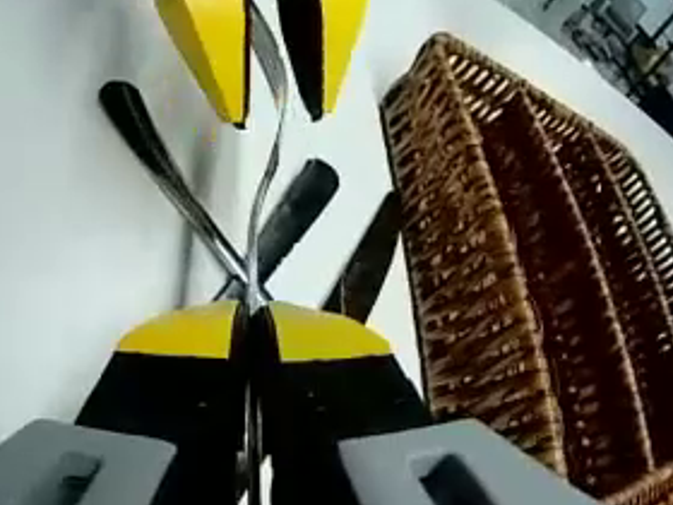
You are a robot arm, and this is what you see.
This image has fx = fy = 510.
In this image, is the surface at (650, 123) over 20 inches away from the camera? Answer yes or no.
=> Yes
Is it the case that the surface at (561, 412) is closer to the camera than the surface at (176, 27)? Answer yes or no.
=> No
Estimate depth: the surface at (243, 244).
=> 7.1 inches
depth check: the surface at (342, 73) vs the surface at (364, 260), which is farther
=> The surface at (364, 260)
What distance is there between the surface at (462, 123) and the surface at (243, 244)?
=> 4.6 inches
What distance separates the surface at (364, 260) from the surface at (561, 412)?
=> 5.2 inches
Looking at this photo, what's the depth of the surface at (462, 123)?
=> 8.9 inches
